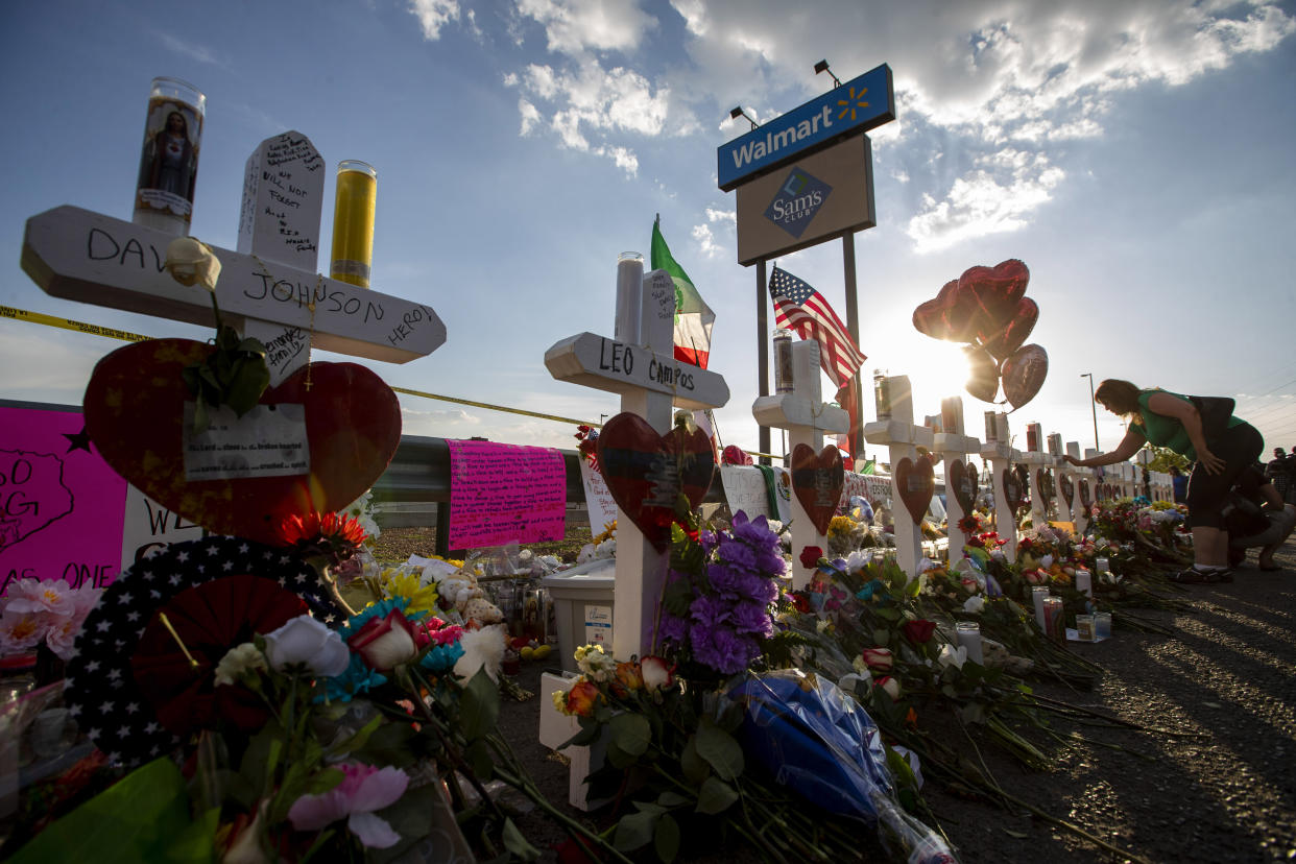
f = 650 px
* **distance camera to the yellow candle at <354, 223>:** 36.9 inches
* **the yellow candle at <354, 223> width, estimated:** 2.2 inches
